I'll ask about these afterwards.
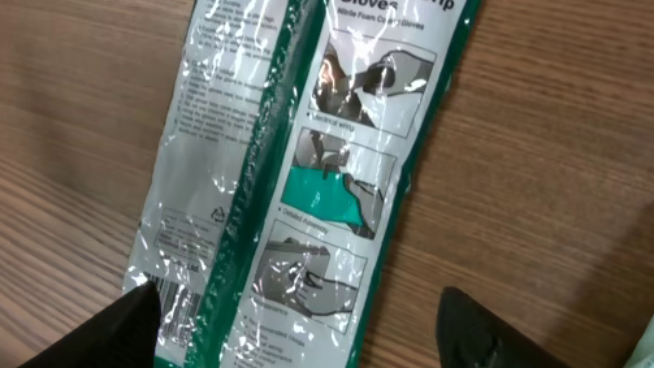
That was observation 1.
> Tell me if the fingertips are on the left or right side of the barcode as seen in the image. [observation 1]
right
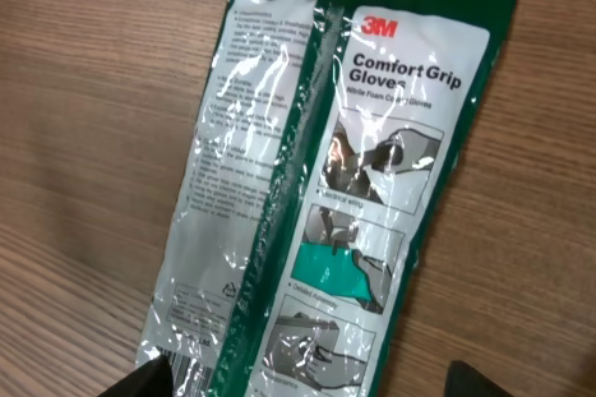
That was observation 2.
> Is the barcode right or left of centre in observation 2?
left
